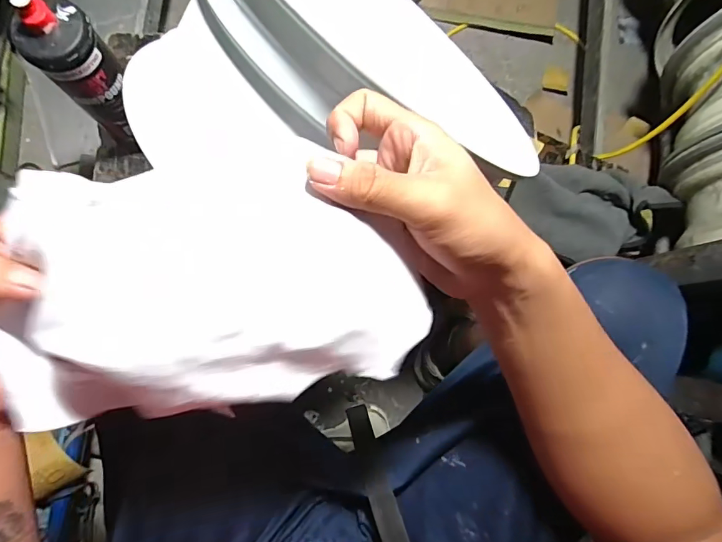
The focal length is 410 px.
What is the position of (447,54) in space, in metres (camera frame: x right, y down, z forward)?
(0.117, -0.293, 0.570)

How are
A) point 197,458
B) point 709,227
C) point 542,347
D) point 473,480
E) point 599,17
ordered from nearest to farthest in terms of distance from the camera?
point 542,347, point 197,458, point 473,480, point 709,227, point 599,17

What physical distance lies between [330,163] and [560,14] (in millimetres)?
1108

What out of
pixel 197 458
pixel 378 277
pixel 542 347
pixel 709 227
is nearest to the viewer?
pixel 378 277

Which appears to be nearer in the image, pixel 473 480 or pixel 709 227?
pixel 473 480

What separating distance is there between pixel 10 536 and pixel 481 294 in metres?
0.315

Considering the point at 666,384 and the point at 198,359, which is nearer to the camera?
the point at 198,359

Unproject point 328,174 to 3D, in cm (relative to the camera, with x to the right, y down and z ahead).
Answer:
(-1.6, -4.7, 20.3)

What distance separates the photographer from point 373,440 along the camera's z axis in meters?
0.439

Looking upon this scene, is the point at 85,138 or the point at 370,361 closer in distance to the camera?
the point at 370,361

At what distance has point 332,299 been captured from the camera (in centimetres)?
22.3

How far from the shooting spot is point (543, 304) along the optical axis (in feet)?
0.782

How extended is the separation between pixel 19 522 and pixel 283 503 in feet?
0.710

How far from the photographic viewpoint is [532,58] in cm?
98.0

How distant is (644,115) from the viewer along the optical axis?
0.935 meters

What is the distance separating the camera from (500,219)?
0.217 metres

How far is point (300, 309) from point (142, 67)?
1.138ft

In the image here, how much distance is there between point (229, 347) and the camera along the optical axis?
0.208m

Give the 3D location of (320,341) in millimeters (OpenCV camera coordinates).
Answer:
(-22, 38, 224)

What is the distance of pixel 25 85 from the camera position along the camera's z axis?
85.1cm

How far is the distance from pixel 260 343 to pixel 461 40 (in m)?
0.983

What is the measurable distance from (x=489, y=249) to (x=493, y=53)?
36.67 inches

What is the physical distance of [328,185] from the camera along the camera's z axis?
0.672ft
